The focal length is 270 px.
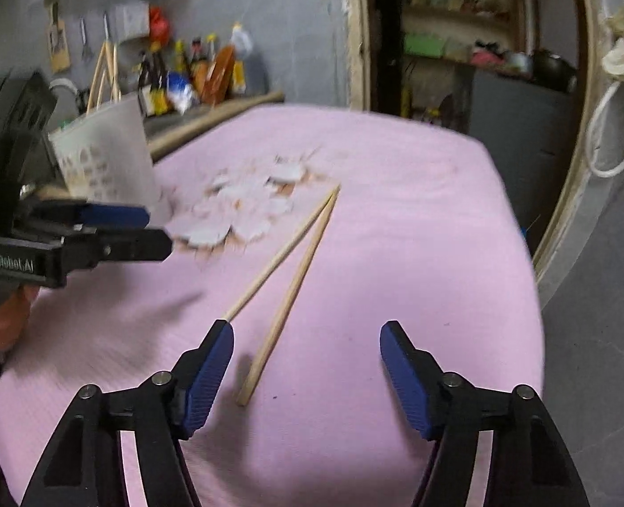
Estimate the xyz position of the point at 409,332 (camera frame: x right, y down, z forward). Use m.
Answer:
(0.052, 0.042, 0.136)

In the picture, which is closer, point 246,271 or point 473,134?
point 246,271

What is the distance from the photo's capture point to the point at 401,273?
0.547 feet

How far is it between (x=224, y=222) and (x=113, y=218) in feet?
0.31

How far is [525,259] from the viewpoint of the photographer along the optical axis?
160 mm

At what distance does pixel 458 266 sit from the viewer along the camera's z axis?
16.5cm

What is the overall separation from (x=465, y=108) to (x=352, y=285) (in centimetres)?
110.6

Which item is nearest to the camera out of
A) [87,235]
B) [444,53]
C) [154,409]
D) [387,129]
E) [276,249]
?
[154,409]

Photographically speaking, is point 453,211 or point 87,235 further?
point 453,211

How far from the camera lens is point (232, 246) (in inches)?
7.92

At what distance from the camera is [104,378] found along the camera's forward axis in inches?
4.50

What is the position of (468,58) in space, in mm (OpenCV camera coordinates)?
(1014, -1240, 1198)

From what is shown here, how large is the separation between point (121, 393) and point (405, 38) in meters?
1.97

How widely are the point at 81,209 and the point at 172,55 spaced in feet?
3.20

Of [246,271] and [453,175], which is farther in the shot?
[453,175]

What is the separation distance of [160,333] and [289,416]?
92mm

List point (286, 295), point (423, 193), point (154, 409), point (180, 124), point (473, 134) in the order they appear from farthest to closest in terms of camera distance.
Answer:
point (473, 134)
point (180, 124)
point (423, 193)
point (286, 295)
point (154, 409)

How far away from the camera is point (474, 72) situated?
702mm

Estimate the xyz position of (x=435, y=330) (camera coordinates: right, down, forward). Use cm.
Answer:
(6.7, 4.2, 13.4)

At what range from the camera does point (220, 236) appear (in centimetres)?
20.7

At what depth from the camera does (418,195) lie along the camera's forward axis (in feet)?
0.77

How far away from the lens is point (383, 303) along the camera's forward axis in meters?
0.15

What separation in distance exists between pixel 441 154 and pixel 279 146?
21.7 centimetres
